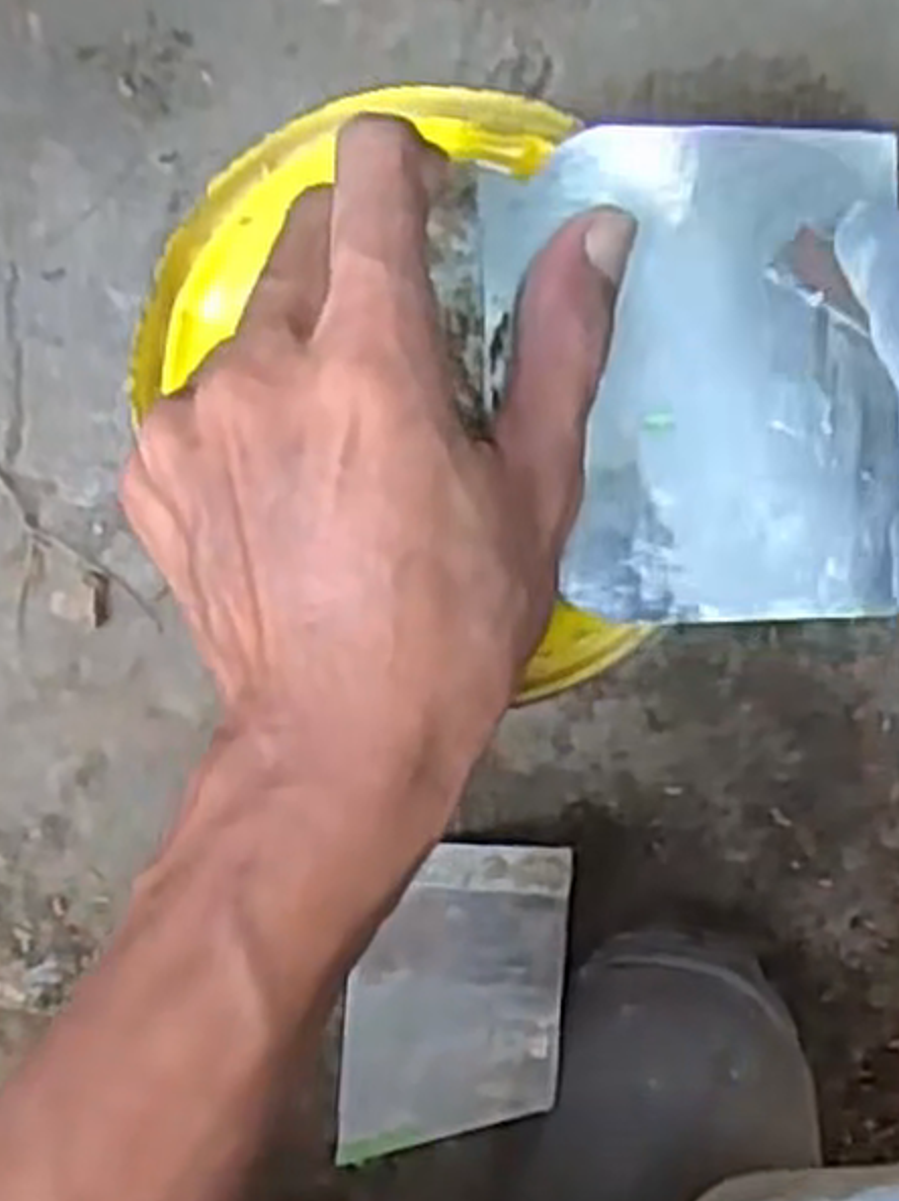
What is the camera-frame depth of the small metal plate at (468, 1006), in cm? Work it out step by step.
Edge pixels: (460, 843), (438, 1143)
Actual size parallel to the image plane ≈ 10.3 cm
Apparent size = sqrt((460 - 438)^2 + (1143 - 843)^2) = 301 px
Focal length ≈ 1520 px
Distance from the camera = focal length * actual size / apparent size = 1520 * 10.3 / 301 = 52.0 cm
